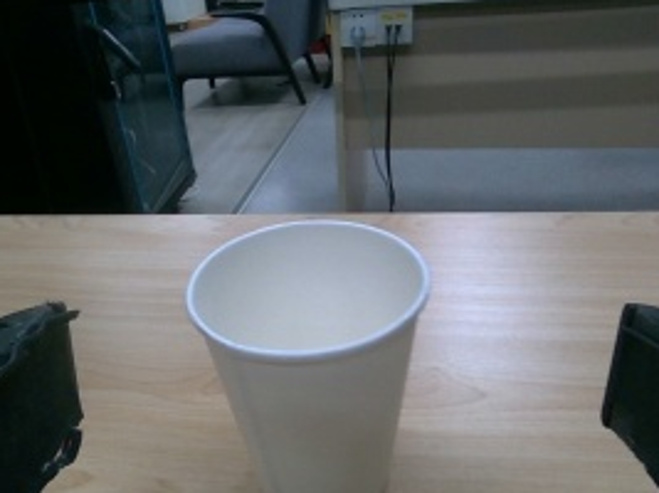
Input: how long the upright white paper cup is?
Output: 101 mm
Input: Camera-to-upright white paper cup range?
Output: 139 mm
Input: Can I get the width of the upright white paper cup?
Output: 61 mm
